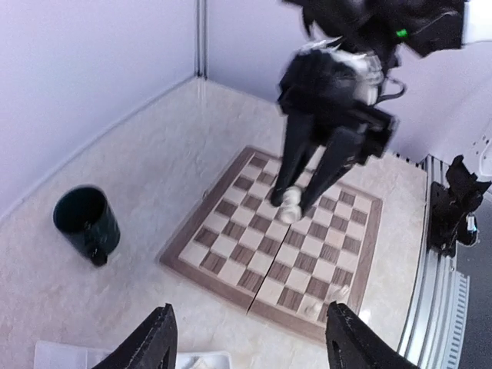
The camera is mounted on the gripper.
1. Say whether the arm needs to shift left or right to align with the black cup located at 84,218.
Left
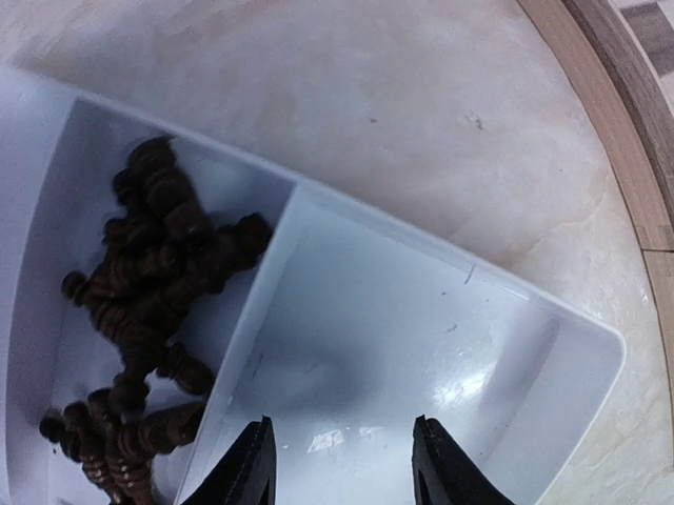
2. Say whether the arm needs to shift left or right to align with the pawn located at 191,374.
Left
